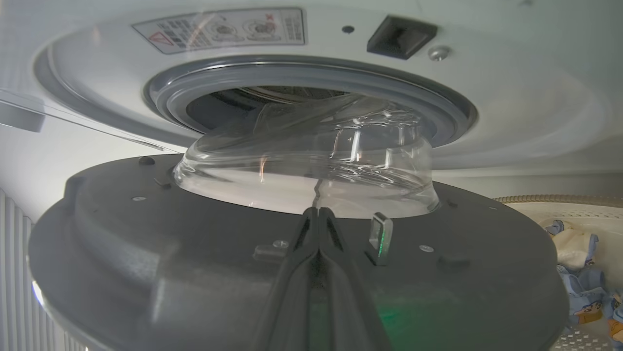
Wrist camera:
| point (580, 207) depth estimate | 12.1 inches. |
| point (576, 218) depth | 13.4 inches. |
